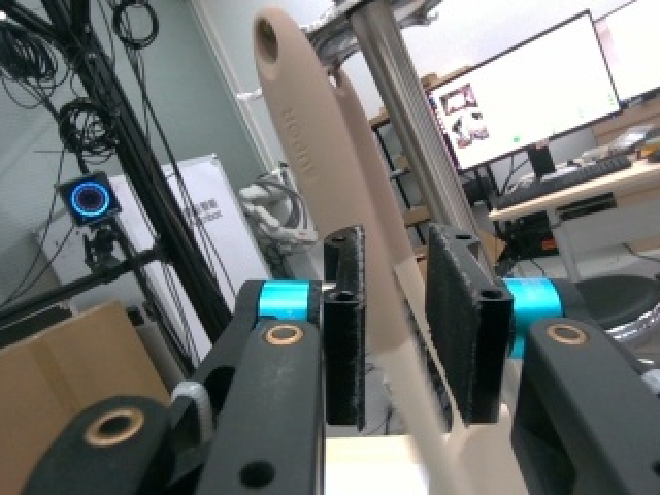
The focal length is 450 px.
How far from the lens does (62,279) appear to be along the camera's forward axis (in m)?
2.50

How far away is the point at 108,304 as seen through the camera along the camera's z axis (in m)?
2.01

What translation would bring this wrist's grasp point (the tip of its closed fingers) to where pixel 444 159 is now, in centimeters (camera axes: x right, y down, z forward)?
(3.6, -4.6, 8.0)

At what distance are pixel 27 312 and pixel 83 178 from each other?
37.4 centimetres

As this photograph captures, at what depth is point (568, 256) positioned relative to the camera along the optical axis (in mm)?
1749

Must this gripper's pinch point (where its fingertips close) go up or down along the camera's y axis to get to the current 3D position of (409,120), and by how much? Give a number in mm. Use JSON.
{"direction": "up", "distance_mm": 63}

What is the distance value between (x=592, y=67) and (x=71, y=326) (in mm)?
2165

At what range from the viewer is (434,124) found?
193 millimetres

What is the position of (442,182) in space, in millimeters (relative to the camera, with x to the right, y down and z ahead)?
(49, -28, 191)

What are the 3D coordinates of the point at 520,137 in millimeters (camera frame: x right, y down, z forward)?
(686, -397, 1574)

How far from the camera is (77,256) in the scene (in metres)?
2.38

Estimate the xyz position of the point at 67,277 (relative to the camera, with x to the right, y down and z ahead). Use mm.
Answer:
(-1426, 162, 2488)

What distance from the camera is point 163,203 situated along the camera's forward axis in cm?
147.8

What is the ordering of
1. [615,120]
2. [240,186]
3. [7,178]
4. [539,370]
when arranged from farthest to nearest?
[240,186] → [7,178] → [615,120] → [539,370]

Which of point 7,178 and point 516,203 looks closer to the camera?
point 516,203

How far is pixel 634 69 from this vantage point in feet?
4.67

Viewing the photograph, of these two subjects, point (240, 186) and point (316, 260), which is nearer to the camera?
point (316, 260)

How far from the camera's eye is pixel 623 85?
1.45 m

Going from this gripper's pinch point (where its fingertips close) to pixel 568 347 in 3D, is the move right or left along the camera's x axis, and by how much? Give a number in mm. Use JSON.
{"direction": "right", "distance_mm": 20}

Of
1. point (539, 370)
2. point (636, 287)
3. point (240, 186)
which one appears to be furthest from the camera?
point (240, 186)

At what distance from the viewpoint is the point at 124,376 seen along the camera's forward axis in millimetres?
1940

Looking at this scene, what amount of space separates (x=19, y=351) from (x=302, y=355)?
6.743ft

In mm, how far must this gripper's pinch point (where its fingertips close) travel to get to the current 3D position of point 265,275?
2588

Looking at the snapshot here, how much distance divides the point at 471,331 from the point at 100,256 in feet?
4.76

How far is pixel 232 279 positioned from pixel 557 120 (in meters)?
1.72

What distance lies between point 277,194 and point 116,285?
1.21 m
